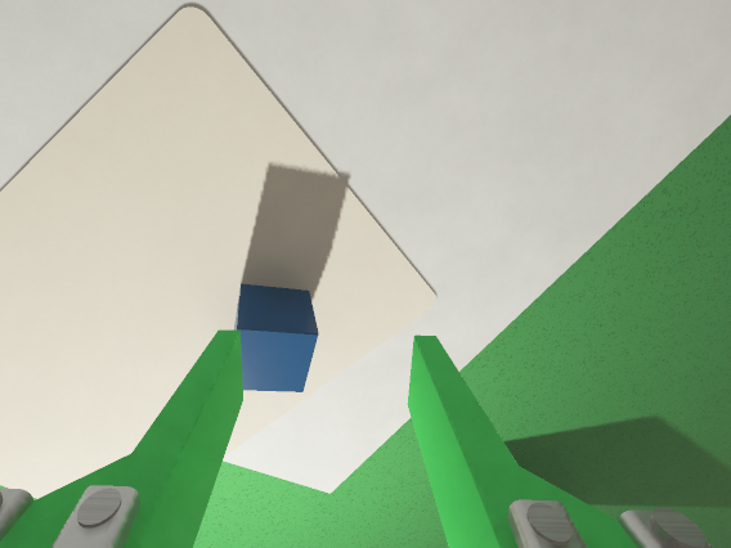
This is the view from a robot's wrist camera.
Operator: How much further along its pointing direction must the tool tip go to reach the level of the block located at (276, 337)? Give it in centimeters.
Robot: 11.6cm
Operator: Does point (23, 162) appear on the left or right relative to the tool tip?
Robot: left
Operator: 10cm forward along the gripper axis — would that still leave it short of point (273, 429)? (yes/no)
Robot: yes
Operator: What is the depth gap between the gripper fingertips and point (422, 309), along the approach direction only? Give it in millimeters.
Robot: 191mm
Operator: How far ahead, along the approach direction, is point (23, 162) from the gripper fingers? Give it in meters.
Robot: 0.124m
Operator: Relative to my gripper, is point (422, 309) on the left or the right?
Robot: right
